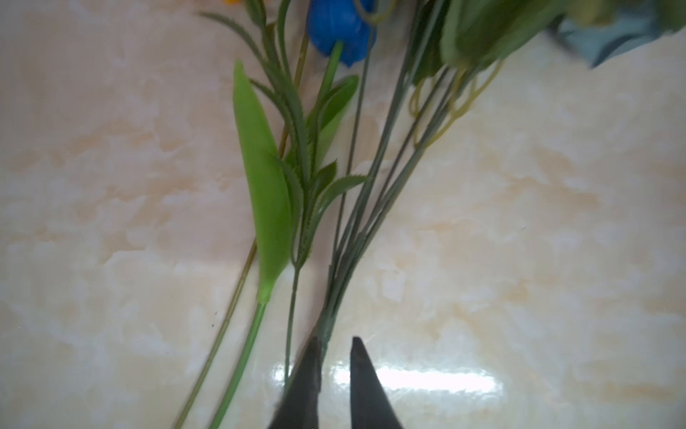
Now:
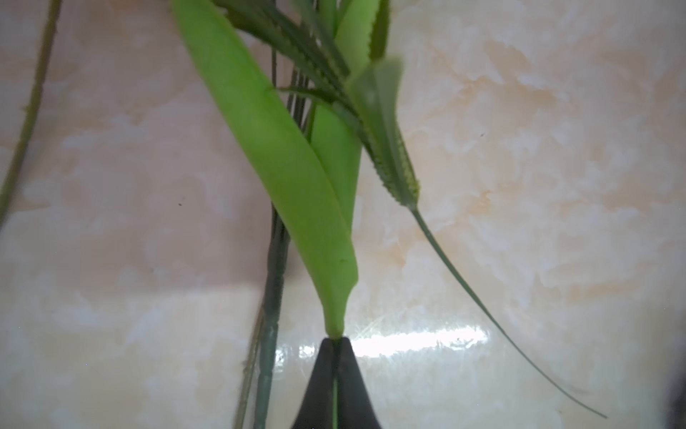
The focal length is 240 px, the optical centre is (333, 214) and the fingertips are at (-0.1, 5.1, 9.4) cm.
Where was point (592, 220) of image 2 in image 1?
[631, 320]
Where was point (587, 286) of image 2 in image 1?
[621, 385]
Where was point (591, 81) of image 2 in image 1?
[638, 188]
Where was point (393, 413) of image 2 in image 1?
out of view
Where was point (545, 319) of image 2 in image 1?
[574, 411]
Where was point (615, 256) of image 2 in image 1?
[654, 360]
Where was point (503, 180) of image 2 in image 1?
[541, 271]
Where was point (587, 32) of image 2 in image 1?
[636, 143]
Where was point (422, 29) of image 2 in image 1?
[476, 132]
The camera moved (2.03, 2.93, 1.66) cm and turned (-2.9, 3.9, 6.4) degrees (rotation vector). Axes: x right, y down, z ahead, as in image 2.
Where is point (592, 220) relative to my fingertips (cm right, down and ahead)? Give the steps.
In image 1: (631, 320)
Lens distortion: small, but non-square pixels can throw off triangulation
Estimated depth ≈ 14.3 cm
Right of the camera = (x − centre x) × depth ÷ focal length = (592 − 333) × 14.3 ÷ 240 = 15.4 cm
Down from the camera = (y − centre y) × depth ÷ focal length = (220 − 214) × 14.3 ÷ 240 = 0.4 cm
From the fingertips = (right, down, depth) − fingertips = (15.4, 0.4, 14.3) − (-0.1, 5.1, 9.4) = (15.5, -4.7, 4.9) cm
Between the fingers? no
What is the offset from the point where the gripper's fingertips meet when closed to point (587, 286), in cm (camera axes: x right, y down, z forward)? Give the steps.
In image 1: (621, 385)
Lens distortion: small, but non-square pixels can throw off triangulation
Estimated depth ≈ 14.7 cm
Right of the camera ≈ 15.6 cm
Down from the camera ≈ 4.1 cm
From the fingertips = (right, down, depth) − fingertips = (15.6, 4.1, 14.7) − (-0.1, 5.1, 9.4) = (15.7, -1.0, 5.3) cm
Between the fingers? no
